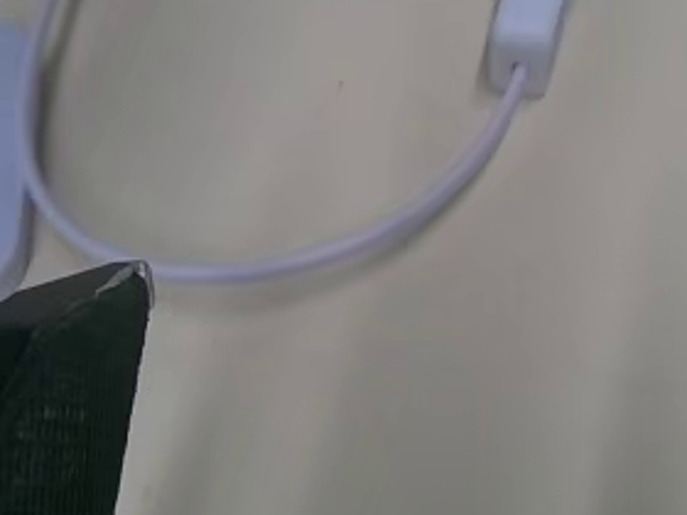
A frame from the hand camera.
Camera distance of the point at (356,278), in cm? 20.3 centimetres
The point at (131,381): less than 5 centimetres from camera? no
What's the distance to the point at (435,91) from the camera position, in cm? 22.5 centimetres
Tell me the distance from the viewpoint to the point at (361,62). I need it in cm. 23.2 centimetres
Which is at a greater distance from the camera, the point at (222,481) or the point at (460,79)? the point at (460,79)
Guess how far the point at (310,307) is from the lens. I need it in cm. 20.1 centimetres
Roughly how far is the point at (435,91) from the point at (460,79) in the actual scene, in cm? 0.7 centimetres
